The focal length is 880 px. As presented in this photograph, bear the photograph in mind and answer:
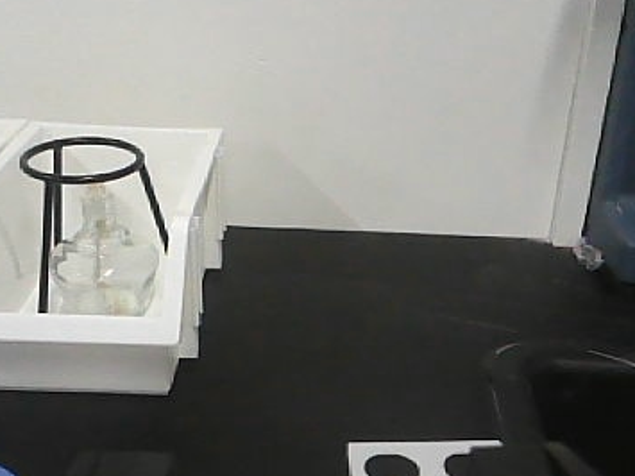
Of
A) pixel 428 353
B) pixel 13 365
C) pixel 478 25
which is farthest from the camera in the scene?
pixel 478 25

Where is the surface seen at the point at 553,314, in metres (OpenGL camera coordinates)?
(0.181, -0.059, -0.677)

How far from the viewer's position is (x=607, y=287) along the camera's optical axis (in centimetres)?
71.5

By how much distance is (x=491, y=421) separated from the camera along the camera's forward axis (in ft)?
1.817

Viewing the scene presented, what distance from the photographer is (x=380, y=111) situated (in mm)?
761

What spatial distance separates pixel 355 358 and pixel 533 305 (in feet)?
0.542

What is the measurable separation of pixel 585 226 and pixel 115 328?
435 mm

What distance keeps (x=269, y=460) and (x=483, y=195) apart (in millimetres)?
367

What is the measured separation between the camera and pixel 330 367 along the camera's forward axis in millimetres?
605

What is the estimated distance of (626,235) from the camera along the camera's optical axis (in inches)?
27.39

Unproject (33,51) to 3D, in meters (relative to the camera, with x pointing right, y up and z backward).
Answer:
(-0.238, 0.156, -0.752)

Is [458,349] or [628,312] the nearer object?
[458,349]

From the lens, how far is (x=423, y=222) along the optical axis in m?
0.803

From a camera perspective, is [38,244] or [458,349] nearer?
[458,349]

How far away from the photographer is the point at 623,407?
1.993 ft

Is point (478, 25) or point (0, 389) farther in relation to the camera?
point (478, 25)

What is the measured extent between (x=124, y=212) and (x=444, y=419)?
0.873 feet

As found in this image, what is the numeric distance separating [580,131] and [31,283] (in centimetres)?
46.0

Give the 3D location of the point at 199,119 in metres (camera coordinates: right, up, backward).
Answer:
(-0.102, 0.102, -0.770)

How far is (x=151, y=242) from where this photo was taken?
0.646m

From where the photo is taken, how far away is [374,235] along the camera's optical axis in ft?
2.620

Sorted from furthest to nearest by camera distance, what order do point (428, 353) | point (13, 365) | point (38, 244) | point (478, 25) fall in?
point (478, 25) → point (38, 244) → point (428, 353) → point (13, 365)

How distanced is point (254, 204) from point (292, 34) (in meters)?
0.157
